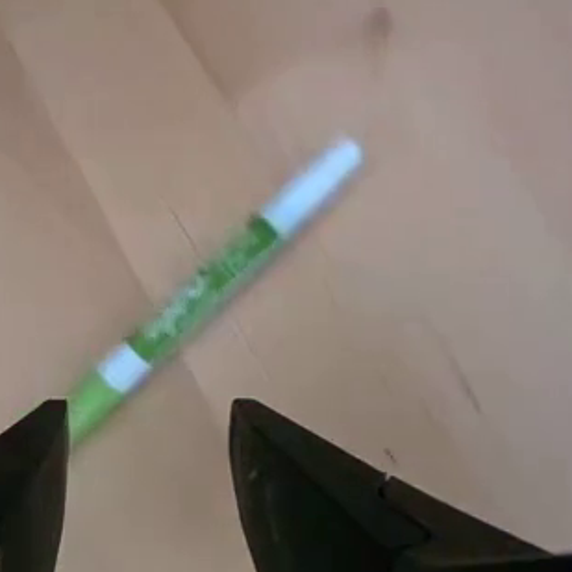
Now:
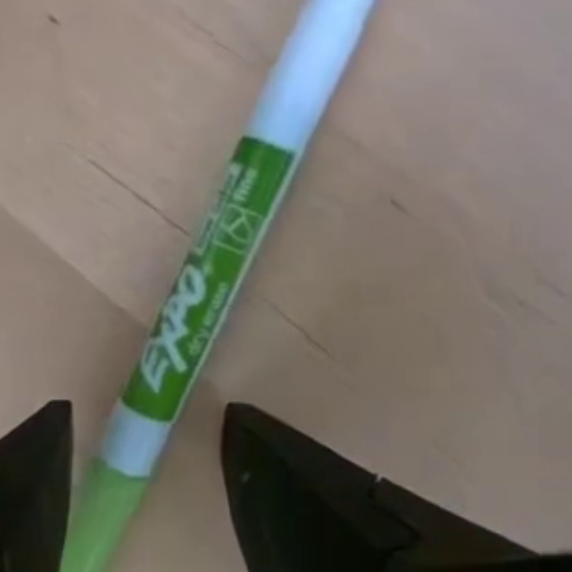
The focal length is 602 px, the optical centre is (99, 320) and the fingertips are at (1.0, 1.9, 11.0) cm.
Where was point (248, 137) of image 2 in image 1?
[259, 216]
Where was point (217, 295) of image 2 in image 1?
[208, 296]
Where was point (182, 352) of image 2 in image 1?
[175, 324]
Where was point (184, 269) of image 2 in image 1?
[193, 275]
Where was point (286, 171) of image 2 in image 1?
[272, 241]
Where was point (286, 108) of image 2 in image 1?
[288, 209]
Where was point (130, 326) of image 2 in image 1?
[144, 300]
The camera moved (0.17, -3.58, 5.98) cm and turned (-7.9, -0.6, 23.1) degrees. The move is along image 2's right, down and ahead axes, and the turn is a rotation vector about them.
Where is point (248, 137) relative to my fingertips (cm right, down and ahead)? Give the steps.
Match in image 1: (259, 216)
Lens distortion: small
With the camera's turn undone = (259, 216) rotated by (7.9, 0.6, -23.1) degrees = (199, 71)
Parallax in y = 71 − 137 = -66 px
Pixels from centre = 71 − 320 = -249 px
Depth = (focal length × move down − pixels from centre × move ahead) / parallax = (602 × (-3.58) − (-249) × 5.98) / (-66) = (-2155.16 − (-1489.02)) / (-66) = -666.14 / (-66) = 10.1 cm
Right of the camera = (x − centre x) × depth / focal length = (248 − 99) × 10.1 / 602 = 2.5 cm
Down from the camera = (y − centre y) × depth / focal length = (137 − 320) × 10.1 / 602 = -3.1 cm
Offset = (right, down, depth) − fingertips = (2.5, -3.1, 10.1) − (1.0, 1.9, 11.0) = (1.5, -5.0, -0.9) cm
Between the fingers? no
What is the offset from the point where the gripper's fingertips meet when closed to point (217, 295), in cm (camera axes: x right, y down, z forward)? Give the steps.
Match in image 1: (208, 296)
Lens distortion: small
With the camera's turn undone = (208, 296) rotated by (7.9, 0.6, -23.1) degrees = (181, 171)
Parallax in y = 171 − 295 = -124 px
Pixels from centre = 171 − 320 = -149 px
Depth = (focal length × move down − pixels from centre × move ahead) / parallax = (602 × (-3.58) − (-149) × 5.98) / (-124) = (-2155.16 − (-891.02)) / (-124) = -1264.14 / (-124) = 10.2 cm
Right of the camera = (x − centre x) × depth / focal length = (217 − 99) × 10.2 / 602 = 2.0 cm
Down from the camera = (y − centre y) × depth / focal length = (295 − 320) × 10.2 / 602 = -0.4 cm
Offset = (right, down, depth) − fingertips = (2.0, -0.4, 10.2) − (1.0, 1.9, 11.0) = (1.0, -2.3, -0.8) cm
Between the fingers? no
